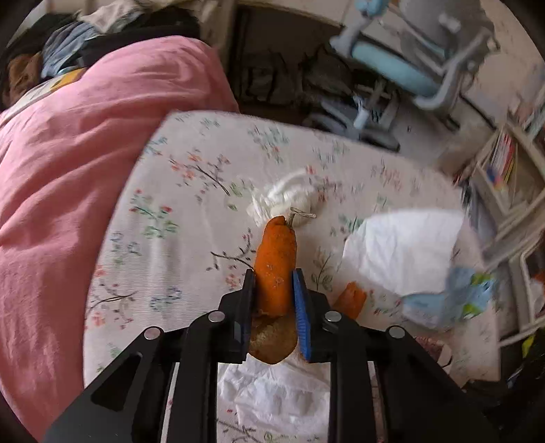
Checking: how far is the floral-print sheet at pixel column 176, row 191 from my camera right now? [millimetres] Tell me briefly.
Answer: 160 millimeters from the camera.
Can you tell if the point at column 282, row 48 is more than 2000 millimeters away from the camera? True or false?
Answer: false
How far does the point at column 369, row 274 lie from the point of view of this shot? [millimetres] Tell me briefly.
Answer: 164 millimeters.
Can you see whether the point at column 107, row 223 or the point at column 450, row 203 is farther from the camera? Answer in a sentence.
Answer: The point at column 450, row 203 is further away.
